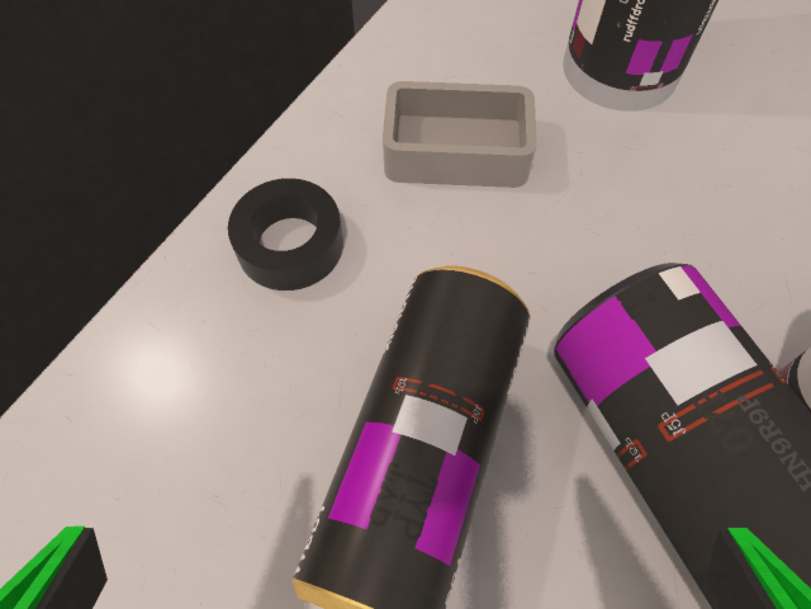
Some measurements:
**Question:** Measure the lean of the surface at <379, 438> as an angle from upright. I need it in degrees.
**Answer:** 61 deg

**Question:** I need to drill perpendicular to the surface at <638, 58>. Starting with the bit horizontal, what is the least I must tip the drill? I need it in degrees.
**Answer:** 0 deg

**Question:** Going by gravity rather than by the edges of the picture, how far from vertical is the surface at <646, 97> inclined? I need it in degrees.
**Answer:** 0 deg

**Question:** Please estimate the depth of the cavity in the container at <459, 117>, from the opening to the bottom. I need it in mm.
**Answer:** 20 millimeters

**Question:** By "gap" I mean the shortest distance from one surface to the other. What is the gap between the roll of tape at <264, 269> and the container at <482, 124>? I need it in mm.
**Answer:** 37 millimeters

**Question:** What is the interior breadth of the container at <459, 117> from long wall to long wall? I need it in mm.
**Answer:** 37 millimeters

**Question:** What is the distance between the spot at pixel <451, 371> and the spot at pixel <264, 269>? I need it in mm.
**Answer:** 109 millimeters

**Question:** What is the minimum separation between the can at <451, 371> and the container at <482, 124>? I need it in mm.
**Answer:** 75 millimeters

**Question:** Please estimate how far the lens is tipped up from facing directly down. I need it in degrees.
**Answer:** 28 deg

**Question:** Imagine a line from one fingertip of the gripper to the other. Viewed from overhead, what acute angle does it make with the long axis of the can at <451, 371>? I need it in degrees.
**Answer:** 71 deg

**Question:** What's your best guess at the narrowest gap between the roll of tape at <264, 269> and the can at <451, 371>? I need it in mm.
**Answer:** 46 millimeters

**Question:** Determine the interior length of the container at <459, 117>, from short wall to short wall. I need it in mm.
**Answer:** 67 millimeters

